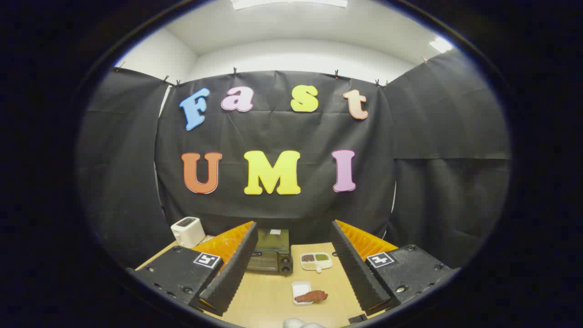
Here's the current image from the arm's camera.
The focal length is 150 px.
point column 209, row 184 depth from viewpoint	33 inches
depth reading for point column 416, row 197	27 inches
distance from point column 281, row 220 to point column 373, row 191	26 inches
point column 309, row 175 distance to camera	36 inches
camera-to-point column 342, row 211 distance	35 inches
